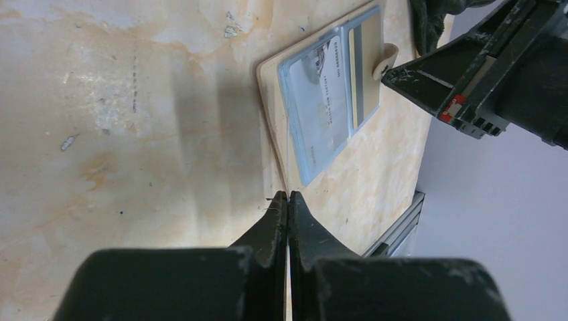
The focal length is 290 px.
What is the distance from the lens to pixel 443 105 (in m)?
0.21

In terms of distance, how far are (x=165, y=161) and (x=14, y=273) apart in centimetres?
6.4

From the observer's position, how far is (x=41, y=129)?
0.10 metres

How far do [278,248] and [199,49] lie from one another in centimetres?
9.9

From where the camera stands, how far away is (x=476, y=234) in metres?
0.59

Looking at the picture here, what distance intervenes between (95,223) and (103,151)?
0.03 metres

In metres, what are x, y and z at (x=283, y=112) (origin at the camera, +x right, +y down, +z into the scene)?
(-0.003, -0.030, 0.182)

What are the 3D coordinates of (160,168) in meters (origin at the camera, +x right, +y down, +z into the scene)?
(-0.059, 0.004, 0.133)

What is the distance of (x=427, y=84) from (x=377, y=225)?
0.803 ft

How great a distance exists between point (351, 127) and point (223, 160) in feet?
0.44

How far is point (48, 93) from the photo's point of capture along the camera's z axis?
0.09 meters

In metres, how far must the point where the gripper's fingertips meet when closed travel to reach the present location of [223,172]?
0.04

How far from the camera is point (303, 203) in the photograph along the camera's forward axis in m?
0.13

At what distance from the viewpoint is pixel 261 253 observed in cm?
7.6

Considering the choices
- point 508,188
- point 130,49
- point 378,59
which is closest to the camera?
point 130,49

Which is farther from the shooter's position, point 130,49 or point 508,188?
point 508,188

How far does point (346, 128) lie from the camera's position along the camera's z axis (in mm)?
247

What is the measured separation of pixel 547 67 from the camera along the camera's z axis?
0.17 meters

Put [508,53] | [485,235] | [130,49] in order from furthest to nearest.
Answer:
[485,235] > [508,53] > [130,49]

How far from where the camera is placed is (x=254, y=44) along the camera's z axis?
0.16 metres

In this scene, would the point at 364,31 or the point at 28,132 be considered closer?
the point at 28,132

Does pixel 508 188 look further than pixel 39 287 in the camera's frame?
Yes

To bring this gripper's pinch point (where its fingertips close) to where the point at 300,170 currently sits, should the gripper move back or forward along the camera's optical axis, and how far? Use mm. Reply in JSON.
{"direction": "forward", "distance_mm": 64}

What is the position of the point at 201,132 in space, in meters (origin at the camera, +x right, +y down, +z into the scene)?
(-0.044, -0.014, 0.145)

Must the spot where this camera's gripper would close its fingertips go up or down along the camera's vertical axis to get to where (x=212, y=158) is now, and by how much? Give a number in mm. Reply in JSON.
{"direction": "up", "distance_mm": 21}

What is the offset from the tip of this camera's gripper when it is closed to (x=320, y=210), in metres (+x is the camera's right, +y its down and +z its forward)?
(0.029, 0.028, 0.121)

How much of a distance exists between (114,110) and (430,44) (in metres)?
0.36
